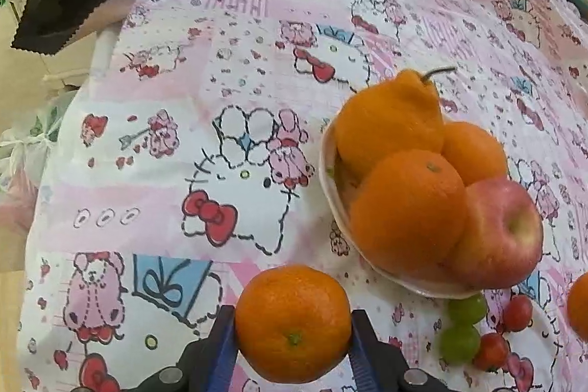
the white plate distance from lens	0.222 m
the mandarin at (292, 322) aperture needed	0.040 m
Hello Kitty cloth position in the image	(208, 175)
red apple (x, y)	(501, 234)
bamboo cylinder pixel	no bamboo cylinder in view
